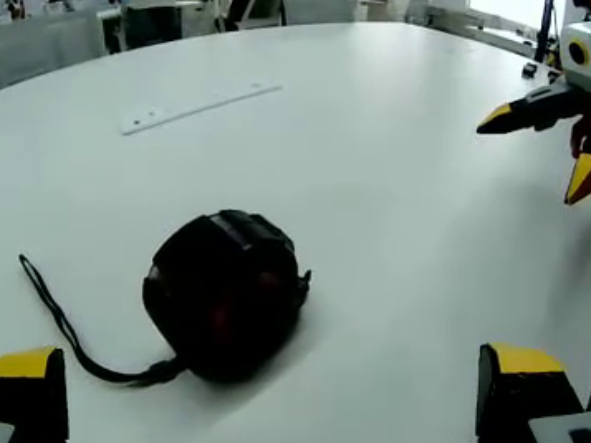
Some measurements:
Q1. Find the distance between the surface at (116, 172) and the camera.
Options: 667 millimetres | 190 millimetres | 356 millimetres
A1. 356 millimetres

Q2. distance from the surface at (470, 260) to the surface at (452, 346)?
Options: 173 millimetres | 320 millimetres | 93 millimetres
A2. 93 millimetres

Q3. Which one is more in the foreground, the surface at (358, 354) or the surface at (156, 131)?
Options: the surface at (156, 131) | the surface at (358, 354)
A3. the surface at (358, 354)

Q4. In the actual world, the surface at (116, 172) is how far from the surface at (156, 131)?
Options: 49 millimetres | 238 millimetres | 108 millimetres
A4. 108 millimetres

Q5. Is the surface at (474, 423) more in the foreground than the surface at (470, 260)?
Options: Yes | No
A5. Yes

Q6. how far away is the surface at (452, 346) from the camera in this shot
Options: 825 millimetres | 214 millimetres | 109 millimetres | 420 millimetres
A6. 214 millimetres

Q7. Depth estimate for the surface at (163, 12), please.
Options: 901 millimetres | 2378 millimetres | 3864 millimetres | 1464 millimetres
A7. 2378 millimetres

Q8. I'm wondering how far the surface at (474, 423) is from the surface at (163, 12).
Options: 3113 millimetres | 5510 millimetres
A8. 3113 millimetres

